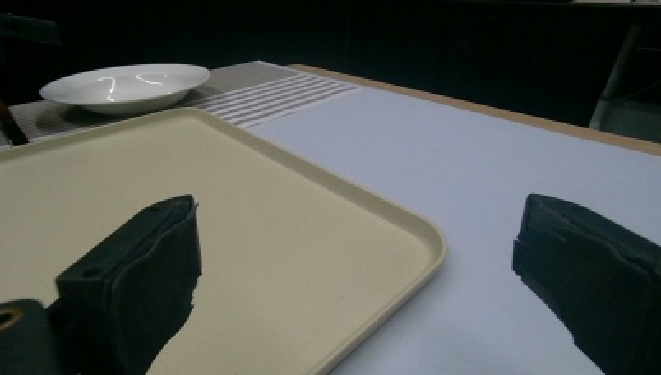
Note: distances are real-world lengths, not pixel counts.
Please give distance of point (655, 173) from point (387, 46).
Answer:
about 33.7 in
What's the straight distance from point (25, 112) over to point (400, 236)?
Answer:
about 20.3 in
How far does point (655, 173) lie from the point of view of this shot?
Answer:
about 13.1 in
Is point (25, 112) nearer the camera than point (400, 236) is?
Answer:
no
